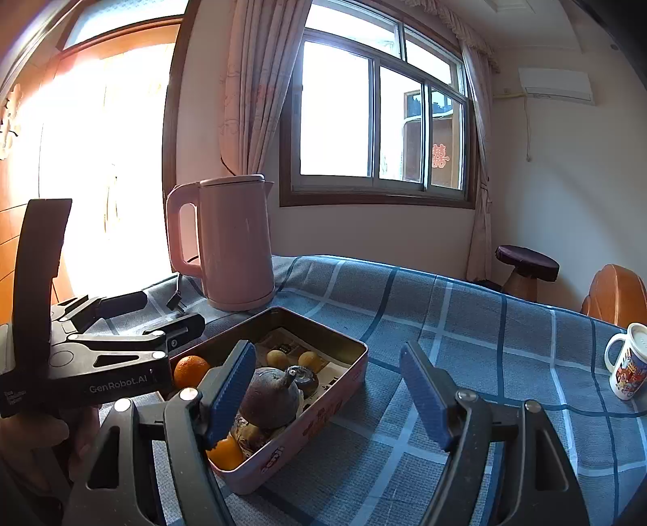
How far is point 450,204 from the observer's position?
175.8 cm

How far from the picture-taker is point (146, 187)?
0.846 meters

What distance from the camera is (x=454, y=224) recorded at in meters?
1.866

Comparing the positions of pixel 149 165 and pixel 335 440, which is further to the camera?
pixel 149 165

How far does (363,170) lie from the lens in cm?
140.9

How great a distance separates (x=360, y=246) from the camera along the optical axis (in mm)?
1447

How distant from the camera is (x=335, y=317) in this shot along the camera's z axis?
403 millimetres

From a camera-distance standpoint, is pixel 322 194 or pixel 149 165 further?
pixel 322 194

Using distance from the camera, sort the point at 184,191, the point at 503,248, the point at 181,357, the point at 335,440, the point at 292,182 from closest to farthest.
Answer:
1. the point at 335,440
2. the point at 181,357
3. the point at 184,191
4. the point at 292,182
5. the point at 503,248

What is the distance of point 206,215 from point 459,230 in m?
2.093

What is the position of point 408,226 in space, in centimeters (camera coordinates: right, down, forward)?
(55.9, -35.2, 159.8)

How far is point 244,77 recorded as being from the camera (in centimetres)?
73.5

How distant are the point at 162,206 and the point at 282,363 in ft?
3.372

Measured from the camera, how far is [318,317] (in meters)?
0.403

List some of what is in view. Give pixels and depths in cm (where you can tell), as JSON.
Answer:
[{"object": "printed white mug", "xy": [629, 362]}, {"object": "grey-brown pear-shaped fruit", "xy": [269, 399], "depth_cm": 15.9}, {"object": "stool", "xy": [526, 267], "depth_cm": 144.2}, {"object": "pink rectangular tin", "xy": [324, 409], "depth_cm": 20.0}, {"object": "pink electric kettle", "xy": [231, 243], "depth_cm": 38.0}]

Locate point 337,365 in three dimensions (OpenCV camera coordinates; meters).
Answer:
(0.014, 0.104, 0.287)

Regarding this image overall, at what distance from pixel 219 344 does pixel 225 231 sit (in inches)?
7.39

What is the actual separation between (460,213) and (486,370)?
6.520ft
